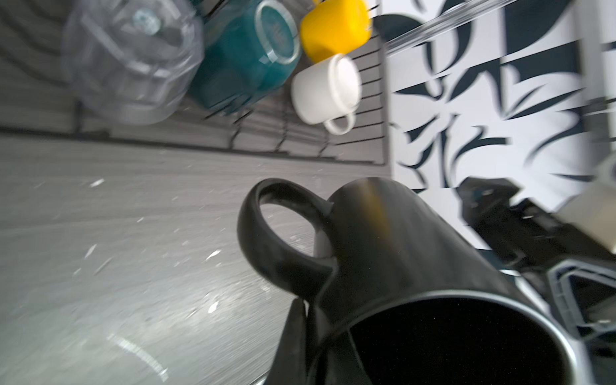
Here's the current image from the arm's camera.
**Say the depth of point <80, 106>. Use m. No need to be exact. Answer in a sentence.**
In this image, the depth of point <80, 106> is roughly 0.19 m.

**Tell me the distance from the viewpoint to point <112, 43>. Use m. No need to be exact. Answer in a sentence.**
The photo places point <112, 43> at a depth of 0.12 m.

**please estimate depth for point <297, 342>
Use m. No need to be exact. Answer in a sentence.**
The range from the camera to point <297, 342> is 0.07 m.

